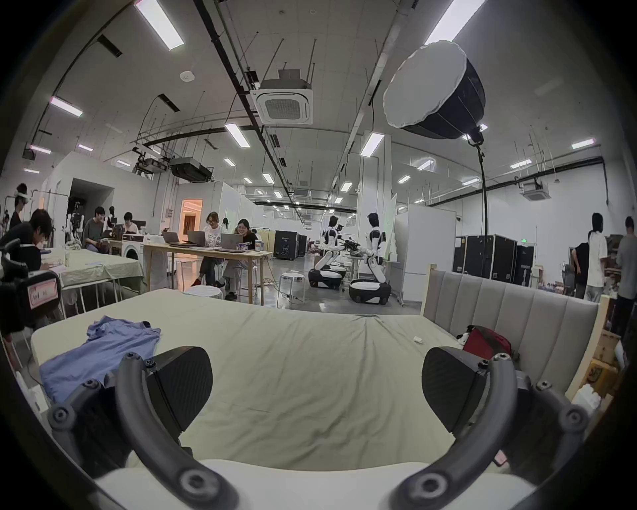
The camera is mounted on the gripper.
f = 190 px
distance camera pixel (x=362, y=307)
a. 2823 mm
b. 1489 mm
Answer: a
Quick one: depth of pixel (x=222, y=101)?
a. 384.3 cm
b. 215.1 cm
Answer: a
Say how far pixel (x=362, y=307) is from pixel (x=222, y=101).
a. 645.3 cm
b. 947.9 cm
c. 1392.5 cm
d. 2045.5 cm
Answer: a
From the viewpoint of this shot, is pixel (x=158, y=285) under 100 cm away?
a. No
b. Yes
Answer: a
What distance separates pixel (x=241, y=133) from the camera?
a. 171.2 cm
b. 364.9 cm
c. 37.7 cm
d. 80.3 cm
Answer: b
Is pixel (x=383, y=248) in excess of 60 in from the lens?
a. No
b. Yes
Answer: b
